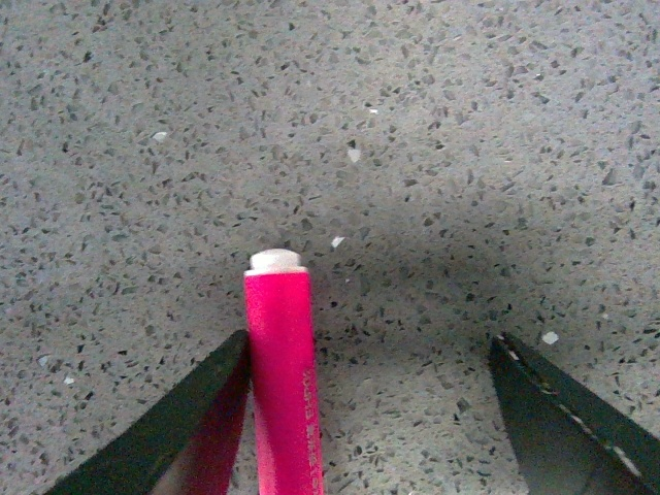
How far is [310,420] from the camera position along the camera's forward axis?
9.3 centimetres

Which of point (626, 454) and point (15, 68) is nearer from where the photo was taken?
point (626, 454)

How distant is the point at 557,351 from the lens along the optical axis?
10.1cm

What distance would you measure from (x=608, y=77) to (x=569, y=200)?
34mm

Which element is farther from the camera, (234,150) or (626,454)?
(234,150)

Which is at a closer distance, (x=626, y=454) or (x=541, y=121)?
(x=626, y=454)

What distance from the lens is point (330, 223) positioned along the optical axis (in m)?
0.107

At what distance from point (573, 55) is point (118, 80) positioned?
12.3 centimetres

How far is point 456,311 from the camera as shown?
0.103 metres

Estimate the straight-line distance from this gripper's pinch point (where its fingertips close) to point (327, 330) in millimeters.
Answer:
10

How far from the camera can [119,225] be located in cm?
11.1

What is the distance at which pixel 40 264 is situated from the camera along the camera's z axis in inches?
4.42

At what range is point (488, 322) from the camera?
0.336 ft

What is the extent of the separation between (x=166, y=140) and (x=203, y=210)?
23 mm

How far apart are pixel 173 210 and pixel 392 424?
0.080 m

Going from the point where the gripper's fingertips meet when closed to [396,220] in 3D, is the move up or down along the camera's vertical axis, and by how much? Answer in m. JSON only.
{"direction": "up", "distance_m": 0.031}

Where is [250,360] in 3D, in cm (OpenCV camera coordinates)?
(-1.9, 2.5, 9.5)

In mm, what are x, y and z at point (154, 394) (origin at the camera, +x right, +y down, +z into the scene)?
(-46, 37, 107)

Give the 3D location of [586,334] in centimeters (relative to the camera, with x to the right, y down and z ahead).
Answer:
(6.3, 2.0, 10.1)

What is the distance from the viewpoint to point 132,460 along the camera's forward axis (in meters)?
0.060

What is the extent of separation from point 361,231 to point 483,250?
1.23 inches

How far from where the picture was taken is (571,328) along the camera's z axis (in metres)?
0.101

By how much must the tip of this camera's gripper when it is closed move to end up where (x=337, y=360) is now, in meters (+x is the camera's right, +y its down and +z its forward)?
(-0.006, 0.005, 0.004)

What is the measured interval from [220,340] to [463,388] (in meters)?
0.063

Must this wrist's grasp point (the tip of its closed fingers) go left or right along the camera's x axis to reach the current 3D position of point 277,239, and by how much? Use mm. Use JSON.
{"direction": "left", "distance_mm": 22}
